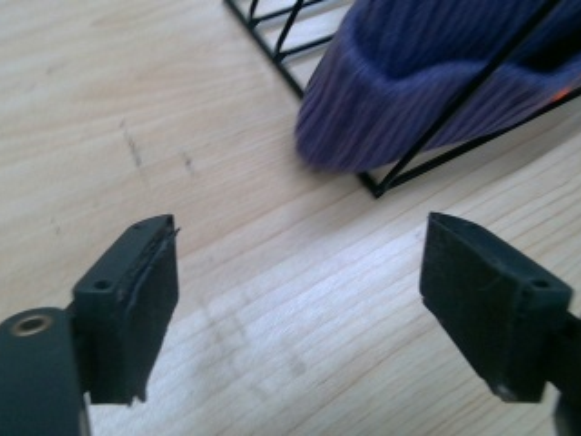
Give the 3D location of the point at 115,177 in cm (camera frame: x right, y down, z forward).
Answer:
(-8.1, -1.9, 17.7)

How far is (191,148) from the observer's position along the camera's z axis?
0.187m

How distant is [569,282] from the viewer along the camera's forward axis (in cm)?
16.9

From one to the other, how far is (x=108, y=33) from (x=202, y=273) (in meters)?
0.158

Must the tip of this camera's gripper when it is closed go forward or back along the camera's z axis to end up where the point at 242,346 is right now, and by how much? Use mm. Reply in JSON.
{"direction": "forward", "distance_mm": 34}

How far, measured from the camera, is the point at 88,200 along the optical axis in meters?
0.171

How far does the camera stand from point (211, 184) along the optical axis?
0.179m

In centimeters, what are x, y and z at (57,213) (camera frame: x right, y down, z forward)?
(-10.4, -0.2, 16.7)

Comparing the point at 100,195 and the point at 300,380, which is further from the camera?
the point at 100,195

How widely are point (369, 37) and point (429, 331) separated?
0.109 meters

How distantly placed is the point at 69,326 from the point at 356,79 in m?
0.108

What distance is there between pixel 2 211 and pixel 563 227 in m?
0.247

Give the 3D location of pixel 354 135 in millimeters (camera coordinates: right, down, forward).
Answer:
(23, -31, 148)

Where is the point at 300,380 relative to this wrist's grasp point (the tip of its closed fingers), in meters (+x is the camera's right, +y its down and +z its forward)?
(0.003, 0.052, 0.030)

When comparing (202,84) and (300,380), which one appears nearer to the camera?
(300,380)

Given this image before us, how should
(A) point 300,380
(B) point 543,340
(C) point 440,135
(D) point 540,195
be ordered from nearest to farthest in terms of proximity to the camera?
(B) point 543,340, (A) point 300,380, (C) point 440,135, (D) point 540,195

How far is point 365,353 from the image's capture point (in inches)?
5.92

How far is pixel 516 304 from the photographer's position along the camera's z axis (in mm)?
73

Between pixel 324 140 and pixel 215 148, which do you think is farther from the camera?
pixel 215 148

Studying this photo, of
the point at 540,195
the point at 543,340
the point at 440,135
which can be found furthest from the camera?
the point at 540,195

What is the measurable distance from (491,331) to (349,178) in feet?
0.370

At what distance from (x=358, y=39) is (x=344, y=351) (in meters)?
0.110

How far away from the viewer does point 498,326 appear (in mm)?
78

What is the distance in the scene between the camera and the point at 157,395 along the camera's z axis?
0.454 ft

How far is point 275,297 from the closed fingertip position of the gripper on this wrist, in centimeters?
5.0

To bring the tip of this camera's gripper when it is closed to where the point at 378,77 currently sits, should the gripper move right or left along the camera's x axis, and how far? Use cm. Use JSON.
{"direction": "right", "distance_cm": 2.7}

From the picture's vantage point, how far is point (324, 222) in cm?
17.4
